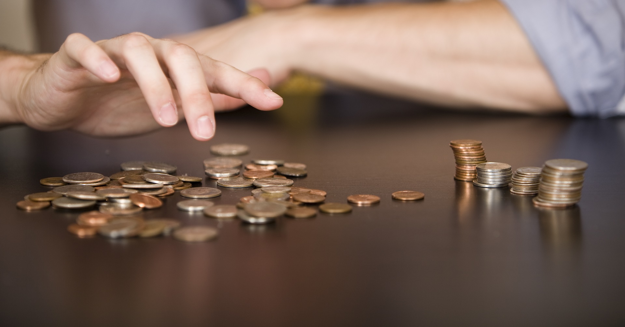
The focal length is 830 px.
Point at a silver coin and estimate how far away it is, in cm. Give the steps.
Location: (72, 203)
Edge pixels: (52, 202), (95, 203)
Span in pixels = √((95 − 52)² + (203 − 202)²) = 43 px
Real span ≈ 2.4 cm
Distance = focal length × real span / span in pixels = 830 × 2.4 / 43 = 46.3 cm
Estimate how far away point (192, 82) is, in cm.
49.7
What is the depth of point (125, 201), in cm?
46.3
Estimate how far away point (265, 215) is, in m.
0.431
